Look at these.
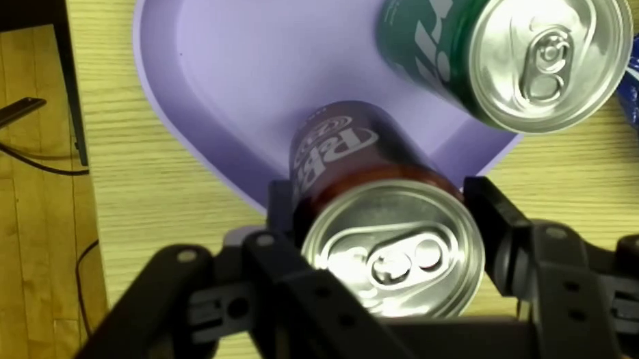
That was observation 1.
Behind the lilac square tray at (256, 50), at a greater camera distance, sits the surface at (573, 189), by 5.3 centimetres.
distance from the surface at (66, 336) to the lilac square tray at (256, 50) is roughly 114.8 centimetres
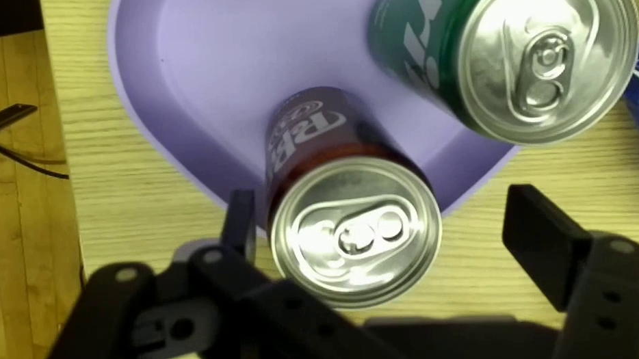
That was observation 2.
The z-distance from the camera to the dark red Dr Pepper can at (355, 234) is 15.3 centimetres.
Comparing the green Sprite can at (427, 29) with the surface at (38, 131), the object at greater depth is the surface at (38, 131).
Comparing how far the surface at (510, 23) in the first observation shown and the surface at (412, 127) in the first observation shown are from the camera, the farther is the surface at (412, 127) in the first observation shown.
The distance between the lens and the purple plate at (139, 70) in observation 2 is 22.6 centimetres.
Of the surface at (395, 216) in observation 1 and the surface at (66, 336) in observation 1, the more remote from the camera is the surface at (66, 336) in observation 1.
